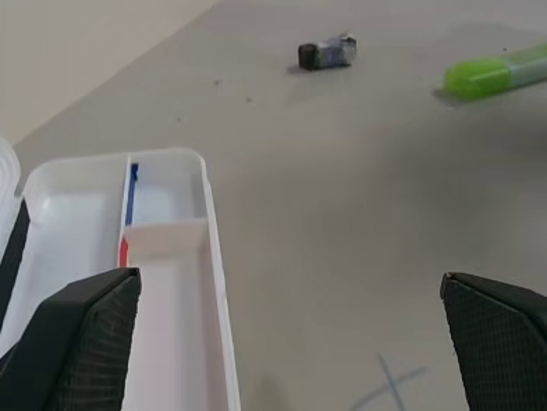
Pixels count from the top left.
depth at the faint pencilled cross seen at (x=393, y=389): 179mm
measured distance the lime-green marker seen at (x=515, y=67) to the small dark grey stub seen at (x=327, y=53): 121mm
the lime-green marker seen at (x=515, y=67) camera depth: 365mm
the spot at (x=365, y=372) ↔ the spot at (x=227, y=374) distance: 51mm
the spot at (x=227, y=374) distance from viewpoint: 160mm
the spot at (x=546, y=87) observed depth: 376mm
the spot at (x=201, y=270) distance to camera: 220mm
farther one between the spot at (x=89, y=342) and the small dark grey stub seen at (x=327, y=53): The small dark grey stub seen at (x=327, y=53)
